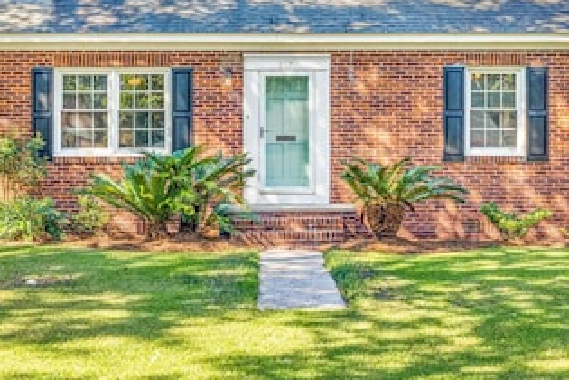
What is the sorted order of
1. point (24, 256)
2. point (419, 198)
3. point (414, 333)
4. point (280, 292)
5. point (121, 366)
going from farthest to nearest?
1. point (419, 198)
2. point (24, 256)
3. point (280, 292)
4. point (414, 333)
5. point (121, 366)

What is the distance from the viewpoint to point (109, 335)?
5515 millimetres

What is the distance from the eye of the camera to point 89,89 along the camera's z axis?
11689mm

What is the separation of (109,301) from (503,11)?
805 centimetres

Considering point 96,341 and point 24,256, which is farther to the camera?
point 24,256

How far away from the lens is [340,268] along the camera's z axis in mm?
8598

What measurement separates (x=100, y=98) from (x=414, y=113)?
475cm

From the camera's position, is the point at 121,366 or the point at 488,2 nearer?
the point at 121,366

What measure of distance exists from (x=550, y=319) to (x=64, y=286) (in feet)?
14.0

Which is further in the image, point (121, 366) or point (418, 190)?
point (418, 190)

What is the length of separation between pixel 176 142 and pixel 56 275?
4.13m

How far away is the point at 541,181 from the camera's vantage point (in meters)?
11.9

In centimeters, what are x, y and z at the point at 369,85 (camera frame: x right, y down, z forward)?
(127, -157, 1178)

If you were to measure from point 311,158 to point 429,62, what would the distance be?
2.26 meters

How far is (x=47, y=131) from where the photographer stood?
11522mm

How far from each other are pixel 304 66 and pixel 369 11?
135cm

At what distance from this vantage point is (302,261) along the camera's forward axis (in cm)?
920

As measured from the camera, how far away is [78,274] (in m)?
7.96

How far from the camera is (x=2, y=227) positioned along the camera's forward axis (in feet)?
34.2

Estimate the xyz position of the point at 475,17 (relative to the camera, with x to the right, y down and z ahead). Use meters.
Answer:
(2.88, -2.61, 11.87)

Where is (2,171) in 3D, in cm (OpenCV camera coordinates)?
(-407, -27, 1111)

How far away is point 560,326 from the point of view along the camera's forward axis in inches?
235

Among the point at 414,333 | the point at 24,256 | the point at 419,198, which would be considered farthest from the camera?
the point at 419,198
